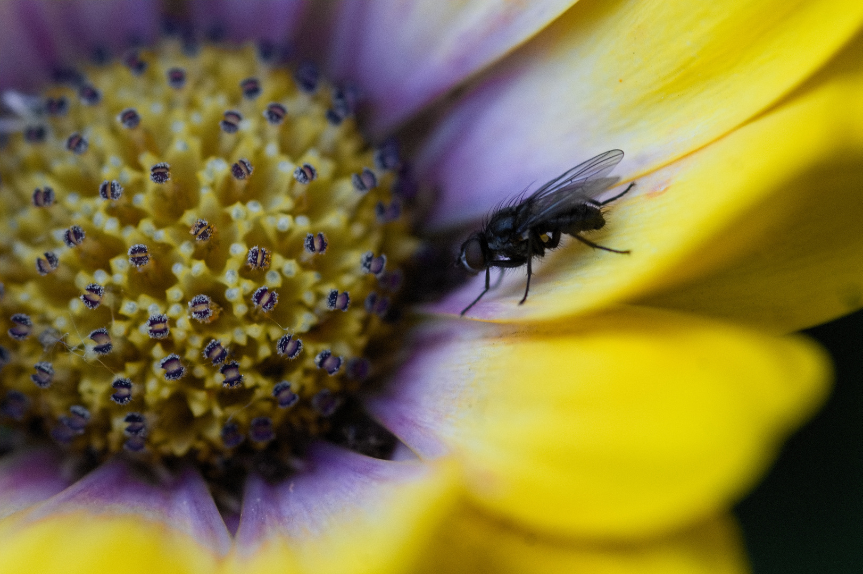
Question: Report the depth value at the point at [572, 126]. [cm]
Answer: 4.7 cm or so.

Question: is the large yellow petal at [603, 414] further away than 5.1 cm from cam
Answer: no

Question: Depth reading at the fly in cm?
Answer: Somewhere near 4.4 cm.

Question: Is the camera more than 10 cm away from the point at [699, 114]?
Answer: no

